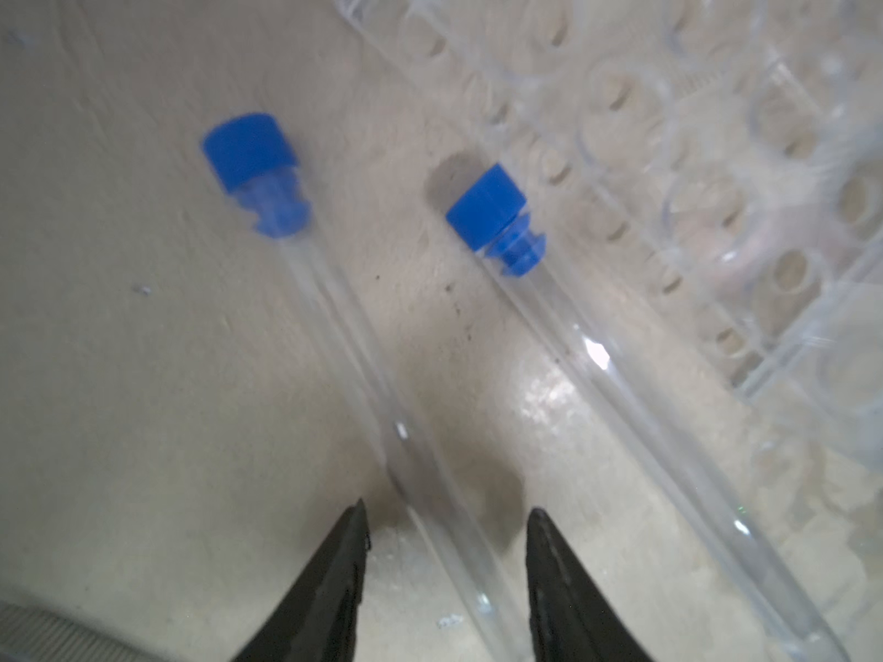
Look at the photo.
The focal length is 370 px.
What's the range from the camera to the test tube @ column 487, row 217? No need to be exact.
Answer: 8 cm
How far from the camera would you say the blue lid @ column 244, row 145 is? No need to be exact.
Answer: 8 cm
